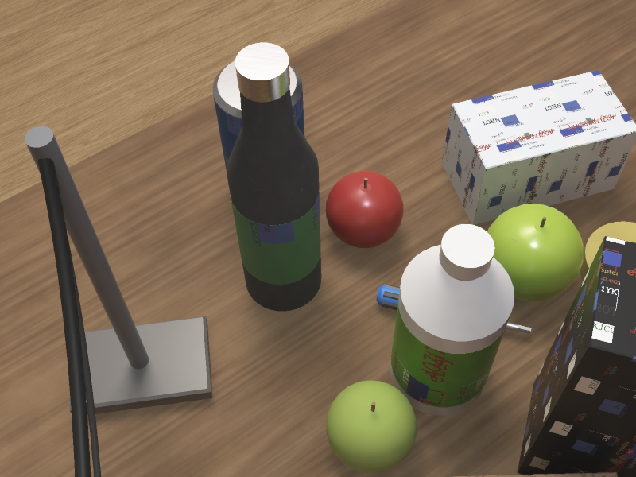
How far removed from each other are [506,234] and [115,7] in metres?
1.65

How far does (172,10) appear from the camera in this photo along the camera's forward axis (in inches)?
78.53

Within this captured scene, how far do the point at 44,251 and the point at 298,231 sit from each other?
0.788 ft

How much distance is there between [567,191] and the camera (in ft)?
2.20

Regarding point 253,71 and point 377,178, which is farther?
point 377,178

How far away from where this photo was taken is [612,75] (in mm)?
765

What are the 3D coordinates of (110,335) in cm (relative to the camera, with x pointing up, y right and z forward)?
(-7.1, -15.3, 60.3)

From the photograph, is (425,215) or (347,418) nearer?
(347,418)

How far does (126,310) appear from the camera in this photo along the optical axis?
52.7 centimetres

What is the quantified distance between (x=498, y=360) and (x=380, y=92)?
28.4cm

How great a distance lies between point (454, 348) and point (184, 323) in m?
0.21

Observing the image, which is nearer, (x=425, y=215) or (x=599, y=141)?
(x=599, y=141)

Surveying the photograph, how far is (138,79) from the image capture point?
73.40 inches

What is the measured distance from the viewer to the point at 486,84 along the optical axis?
0.76 metres

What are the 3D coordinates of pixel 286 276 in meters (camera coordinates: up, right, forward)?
(-0.027, -0.023, 0.587)

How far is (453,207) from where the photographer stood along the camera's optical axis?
68.2 centimetres

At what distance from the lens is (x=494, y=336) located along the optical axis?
494 millimetres
